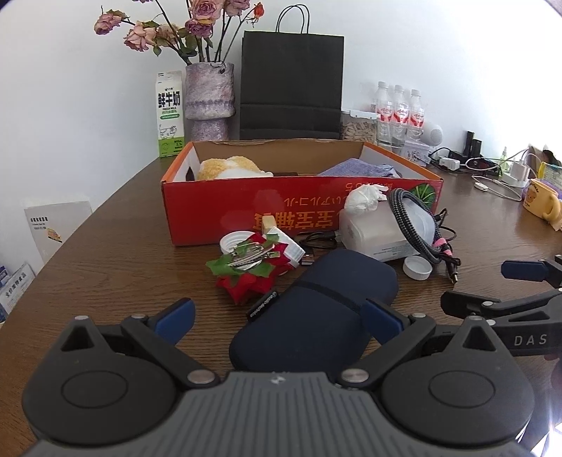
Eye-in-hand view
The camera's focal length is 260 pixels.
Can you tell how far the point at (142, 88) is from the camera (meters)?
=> 0.618 m from the camera.
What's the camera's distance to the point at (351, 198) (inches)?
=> Its depth is about 9.5 in.
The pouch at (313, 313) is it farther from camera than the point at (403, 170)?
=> no
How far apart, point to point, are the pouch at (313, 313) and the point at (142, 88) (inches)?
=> roughly 31.3 in
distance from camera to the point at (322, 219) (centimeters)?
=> I'd say 27.6 cm.
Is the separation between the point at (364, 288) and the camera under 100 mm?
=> no
